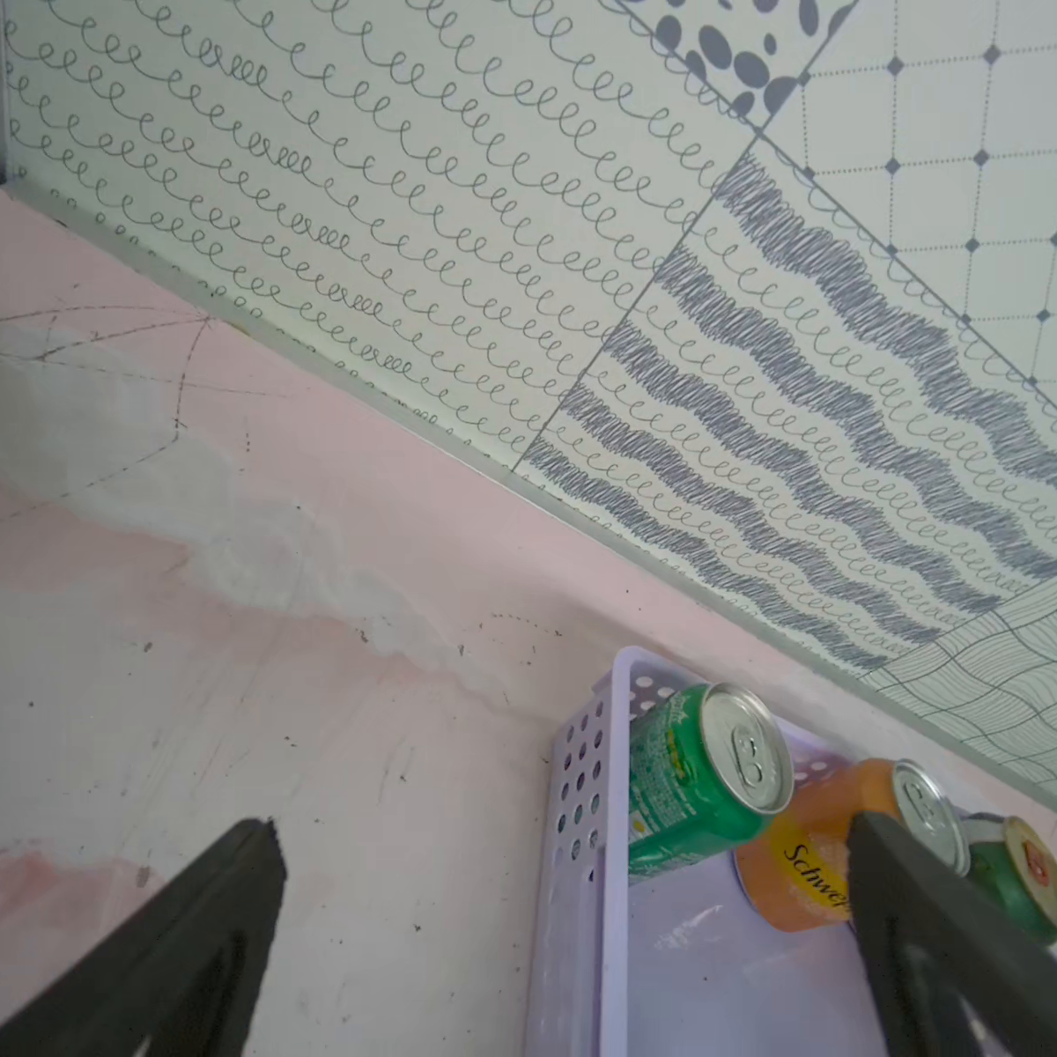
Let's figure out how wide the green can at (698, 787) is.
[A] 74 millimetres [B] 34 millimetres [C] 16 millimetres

A

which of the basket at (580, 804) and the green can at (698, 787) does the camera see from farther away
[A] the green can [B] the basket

B

